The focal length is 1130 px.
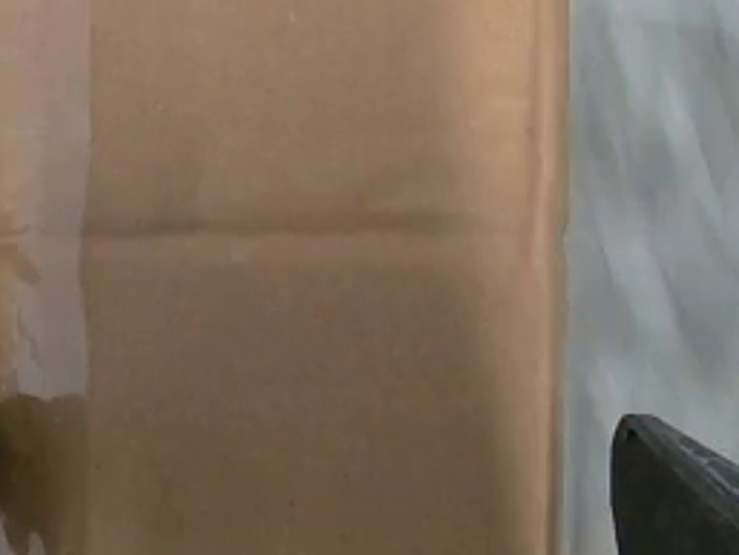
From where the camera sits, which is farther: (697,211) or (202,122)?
(697,211)

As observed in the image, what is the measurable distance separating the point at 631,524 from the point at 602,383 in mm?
92

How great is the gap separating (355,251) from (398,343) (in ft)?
0.040

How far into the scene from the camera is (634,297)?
0.229 m

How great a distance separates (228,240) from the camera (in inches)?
5.39

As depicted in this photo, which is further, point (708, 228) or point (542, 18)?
point (708, 228)

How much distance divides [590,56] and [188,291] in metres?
0.125

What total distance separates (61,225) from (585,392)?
0.125m

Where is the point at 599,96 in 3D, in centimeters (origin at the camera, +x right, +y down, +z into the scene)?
(4.7, -3.7, 23.1)

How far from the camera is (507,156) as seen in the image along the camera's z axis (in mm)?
131

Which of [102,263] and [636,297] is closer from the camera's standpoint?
[102,263]

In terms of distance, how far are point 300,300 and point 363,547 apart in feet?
0.100

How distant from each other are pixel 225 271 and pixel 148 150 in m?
0.018

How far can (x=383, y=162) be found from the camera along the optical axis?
134mm

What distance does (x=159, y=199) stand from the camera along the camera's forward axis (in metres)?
0.139

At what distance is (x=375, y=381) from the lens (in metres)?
0.133

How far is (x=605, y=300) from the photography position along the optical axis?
0.756ft

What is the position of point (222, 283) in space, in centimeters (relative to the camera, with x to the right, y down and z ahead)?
(-1.8, 0.1, 13.7)

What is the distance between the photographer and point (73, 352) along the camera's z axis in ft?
0.461

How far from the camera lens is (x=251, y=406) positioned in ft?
0.446

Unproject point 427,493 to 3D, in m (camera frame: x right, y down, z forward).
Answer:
(0.007, 0.025, 0.132)
